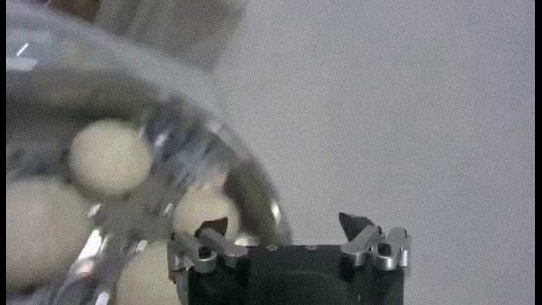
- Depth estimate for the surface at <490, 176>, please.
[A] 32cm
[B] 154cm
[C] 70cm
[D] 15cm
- A
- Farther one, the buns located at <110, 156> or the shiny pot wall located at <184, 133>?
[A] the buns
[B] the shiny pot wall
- B
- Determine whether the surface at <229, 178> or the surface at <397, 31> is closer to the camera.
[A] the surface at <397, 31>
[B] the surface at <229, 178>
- B
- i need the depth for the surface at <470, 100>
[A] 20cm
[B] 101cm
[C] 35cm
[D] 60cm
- C
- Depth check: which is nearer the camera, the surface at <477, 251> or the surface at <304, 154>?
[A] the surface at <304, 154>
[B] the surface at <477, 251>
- B
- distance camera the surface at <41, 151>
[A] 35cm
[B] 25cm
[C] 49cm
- B
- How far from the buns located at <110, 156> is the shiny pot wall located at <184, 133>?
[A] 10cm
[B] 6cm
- A
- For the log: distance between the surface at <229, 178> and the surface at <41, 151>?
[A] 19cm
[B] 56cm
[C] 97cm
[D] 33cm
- A
